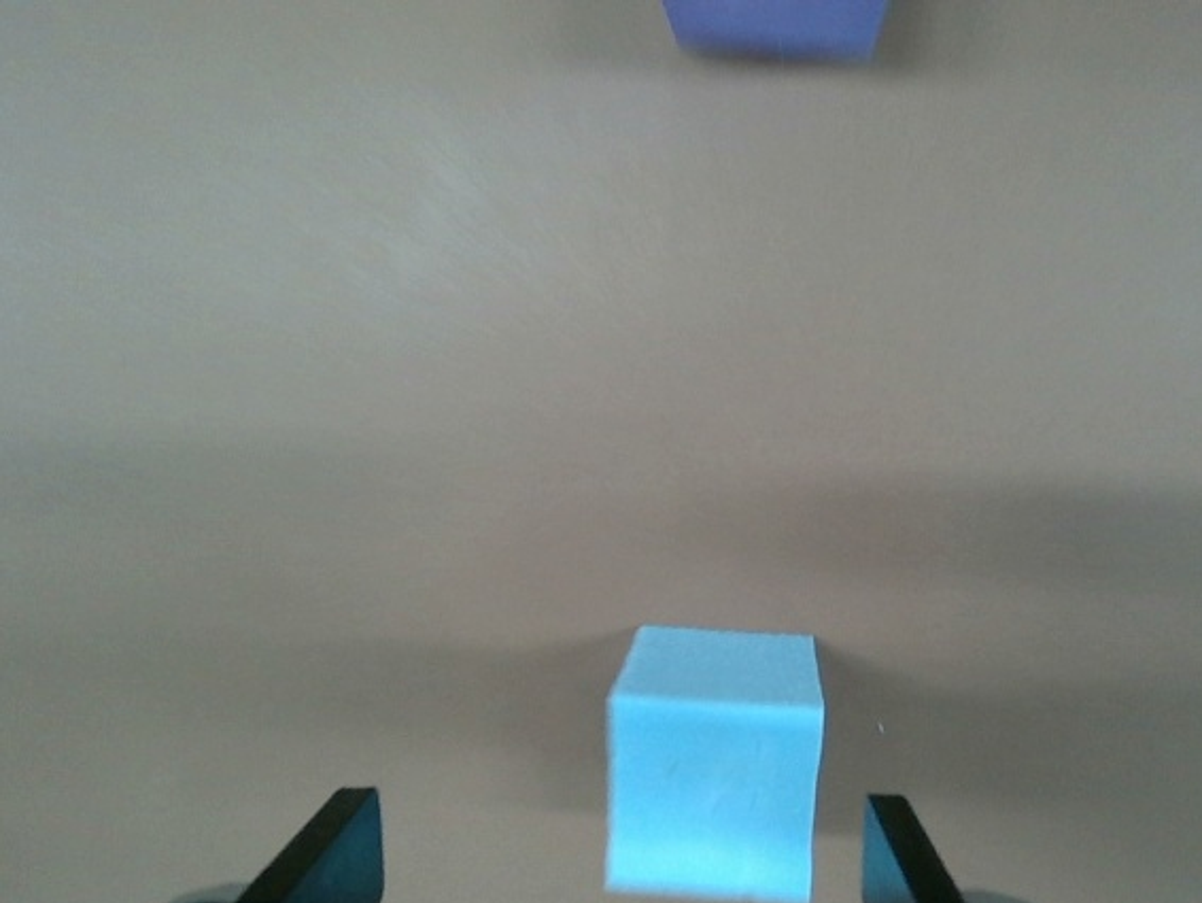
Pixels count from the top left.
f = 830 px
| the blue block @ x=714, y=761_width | 5.7 cm |
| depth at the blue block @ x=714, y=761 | 22.0 cm |
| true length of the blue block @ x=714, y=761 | 8.1 cm |
